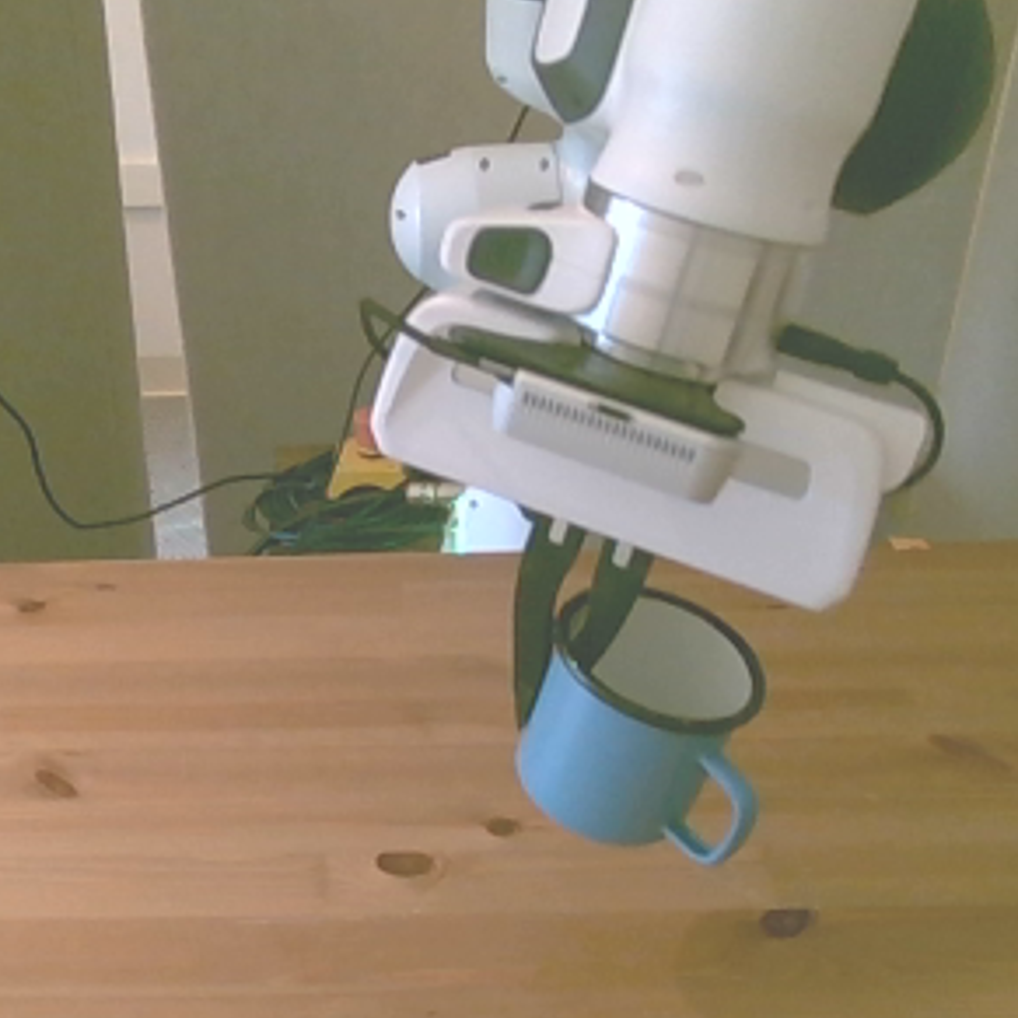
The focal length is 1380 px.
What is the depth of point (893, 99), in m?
0.53
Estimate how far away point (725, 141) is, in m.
0.45
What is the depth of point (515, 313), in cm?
51.7
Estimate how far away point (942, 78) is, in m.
0.53
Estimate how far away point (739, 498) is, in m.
0.52
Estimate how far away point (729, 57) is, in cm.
44.2
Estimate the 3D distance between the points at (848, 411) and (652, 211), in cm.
10.4
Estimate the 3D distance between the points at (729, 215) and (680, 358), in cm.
5.0
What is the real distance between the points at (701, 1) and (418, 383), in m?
0.17
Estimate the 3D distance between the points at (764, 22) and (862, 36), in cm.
3.3
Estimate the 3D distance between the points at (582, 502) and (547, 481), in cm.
1.6
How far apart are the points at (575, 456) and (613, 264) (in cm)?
8.0
